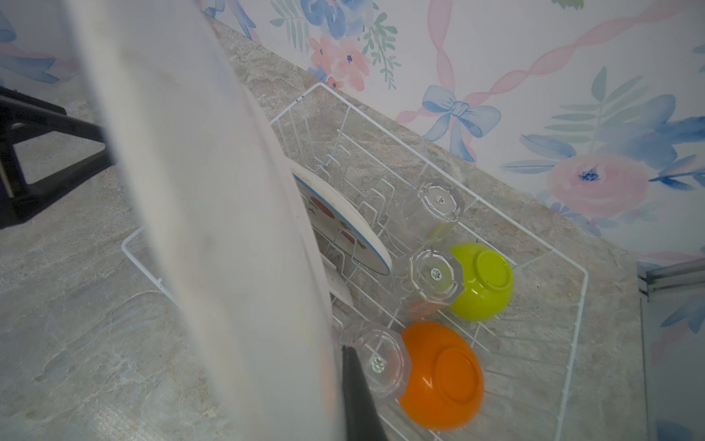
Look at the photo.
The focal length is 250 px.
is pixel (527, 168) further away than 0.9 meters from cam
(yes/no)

no

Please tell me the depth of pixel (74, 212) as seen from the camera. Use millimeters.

Pixel (74, 212) sits about 364 millimeters away.

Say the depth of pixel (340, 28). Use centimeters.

It's roughly 47.9 centimeters from the lens.

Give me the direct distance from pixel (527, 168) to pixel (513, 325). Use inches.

Estimated: 11.3 inches.

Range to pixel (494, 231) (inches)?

Its depth is about 18.3 inches.

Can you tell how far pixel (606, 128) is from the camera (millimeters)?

The camera is 385 millimeters from pixel (606, 128).

